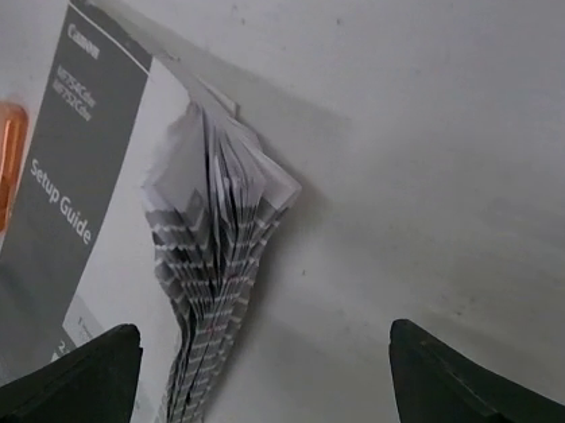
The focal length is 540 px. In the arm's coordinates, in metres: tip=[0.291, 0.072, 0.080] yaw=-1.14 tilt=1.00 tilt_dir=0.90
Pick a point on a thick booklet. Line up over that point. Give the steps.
Thick booklet: at (153, 201)
Where the gripper would land: (358, 313)
Gap right in the picture ≈ -0.038 m
Gap up in the picture ≈ 0.039 m
Picture right, in the arm's axes = (cos(yaw), sin(yaw)) = (cos(-1.14), sin(-1.14)) = (0.418, -0.909)
Picture up, in the arm's axes = (-sin(yaw), cos(yaw)) = (0.909, 0.418)
Move = gap right · picture right + gap up · picture up = -0.038 · (0.418, -0.909) + 0.039 · (0.909, 0.418) = (0.020, 0.051) m
Target = tip + move = (0.291, 0.072) + (0.020, 0.051) = (0.311, 0.123) m
Distance to move = √(0.020² + 0.051²) = 0.055 m
Lined up before the move (within 0.02 m)? 0.055 ≥ 0.02, so no
